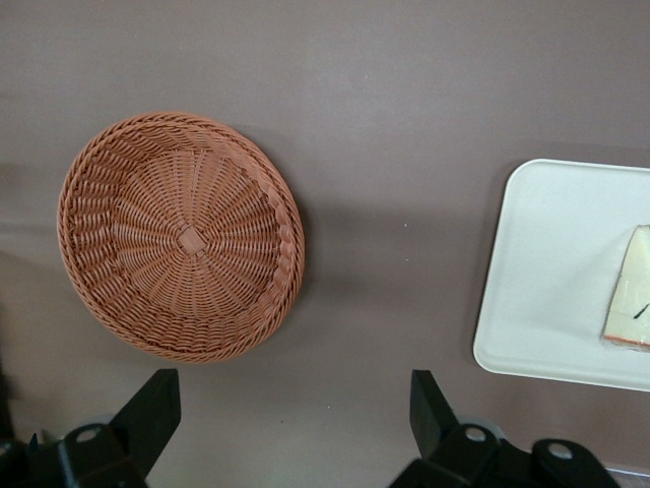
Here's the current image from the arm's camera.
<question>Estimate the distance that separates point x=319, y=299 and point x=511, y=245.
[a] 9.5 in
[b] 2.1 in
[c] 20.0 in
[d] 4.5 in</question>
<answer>a</answer>
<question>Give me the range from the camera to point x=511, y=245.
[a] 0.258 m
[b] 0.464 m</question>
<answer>b</answer>
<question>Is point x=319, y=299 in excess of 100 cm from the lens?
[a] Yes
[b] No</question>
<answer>b</answer>
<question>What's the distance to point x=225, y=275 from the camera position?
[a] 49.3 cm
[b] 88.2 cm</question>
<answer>a</answer>
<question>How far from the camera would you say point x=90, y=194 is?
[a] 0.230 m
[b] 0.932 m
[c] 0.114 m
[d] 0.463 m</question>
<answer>d</answer>
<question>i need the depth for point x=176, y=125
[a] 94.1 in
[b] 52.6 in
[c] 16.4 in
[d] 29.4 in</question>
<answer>c</answer>
